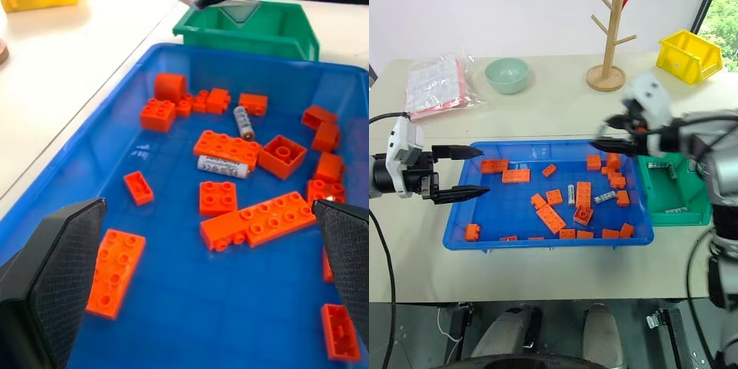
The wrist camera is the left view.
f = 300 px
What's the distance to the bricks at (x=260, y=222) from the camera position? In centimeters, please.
Its depth is about 23.3cm.

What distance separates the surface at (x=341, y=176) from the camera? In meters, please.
0.265m or so.

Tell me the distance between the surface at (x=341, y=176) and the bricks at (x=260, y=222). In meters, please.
Approximately 0.093m.

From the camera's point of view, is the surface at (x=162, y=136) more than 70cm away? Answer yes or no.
No.

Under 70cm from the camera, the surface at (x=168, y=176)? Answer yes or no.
Yes.

